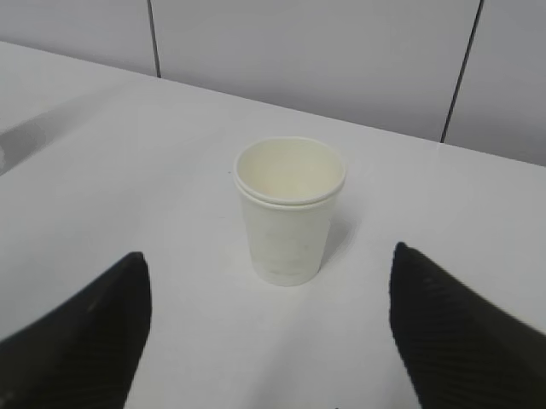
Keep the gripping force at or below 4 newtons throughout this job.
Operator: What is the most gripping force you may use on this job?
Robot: 4 newtons
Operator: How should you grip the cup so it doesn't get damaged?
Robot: Gently, without squeezing hard
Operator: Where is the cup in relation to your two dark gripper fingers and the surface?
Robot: The cup is on the pale surface, ahead of and between the two dark gripper fingers.
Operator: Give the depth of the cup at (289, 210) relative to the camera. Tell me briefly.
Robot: Depth: 244 mm.
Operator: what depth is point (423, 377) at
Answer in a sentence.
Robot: The depth is 93 mm.
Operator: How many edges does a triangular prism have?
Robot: Nine edges
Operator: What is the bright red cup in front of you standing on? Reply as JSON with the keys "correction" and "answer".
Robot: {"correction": "The cup is white, not bright red.", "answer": "a white surface"}
